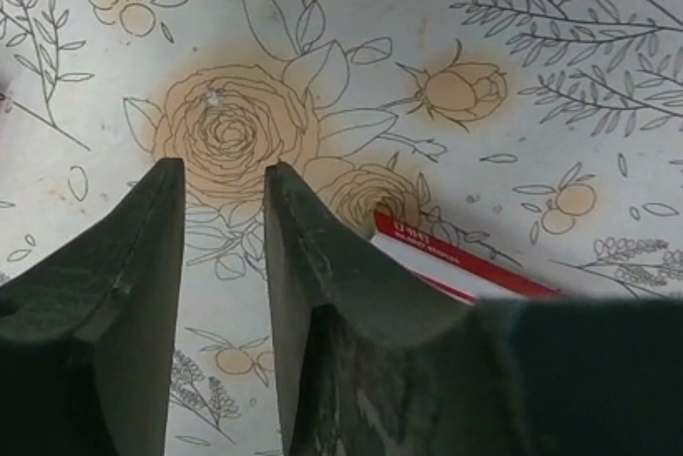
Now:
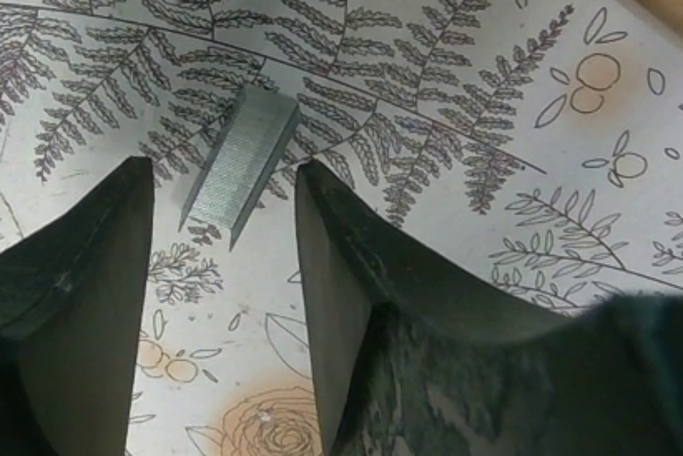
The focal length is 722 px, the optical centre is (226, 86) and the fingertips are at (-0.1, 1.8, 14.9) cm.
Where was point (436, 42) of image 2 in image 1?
out of view
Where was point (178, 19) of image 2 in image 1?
out of view
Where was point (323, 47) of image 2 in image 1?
out of view
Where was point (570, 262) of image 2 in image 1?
out of view
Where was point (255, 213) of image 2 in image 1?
out of view
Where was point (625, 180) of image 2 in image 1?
out of view
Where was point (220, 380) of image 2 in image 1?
[176, 40]
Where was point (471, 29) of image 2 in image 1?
out of view
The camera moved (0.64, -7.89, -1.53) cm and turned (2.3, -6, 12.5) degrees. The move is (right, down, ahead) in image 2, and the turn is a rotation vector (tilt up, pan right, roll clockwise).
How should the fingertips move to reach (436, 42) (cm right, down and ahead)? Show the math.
Match in image 1: out of view, so can't triangulate
Depth by eye ≈ 14.3 cm
Right of the camera = (x - centre x) * depth / focal length = (436 - 226) * 14.3 / 722 = 4.2 cm
Down from the camera = (y - centre y) * depth / focal length = (42 - 86) * 14.3 / 722 = -0.9 cm
Offset = (right, down, depth) - fingertips = (4.2, -0.9, 14.3) - (-0.1, 1.8, 14.9) = (4.3, -2.7, -0.6) cm
Would the fingertips close on that exact spot? no
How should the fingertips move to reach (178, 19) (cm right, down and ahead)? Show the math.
Match in image 1: out of view, so can't triangulate
Depth by eye ≈ 14.4 cm
Right of the camera = (x - centre x) * depth / focal length = (178 - 226) * 14.4 / 722 = -1.0 cm
Down from the camera = (y - centre y) * depth / focal length = (19 - 86) * 14.4 / 722 = -1.3 cm
Offset = (right, down, depth) - fingertips = (-1.0, -1.3, 14.4) - (-0.1, 1.8, 14.9) = (-0.9, -3.1, -0.5) cm
Would the fingertips close on that exact spot? no
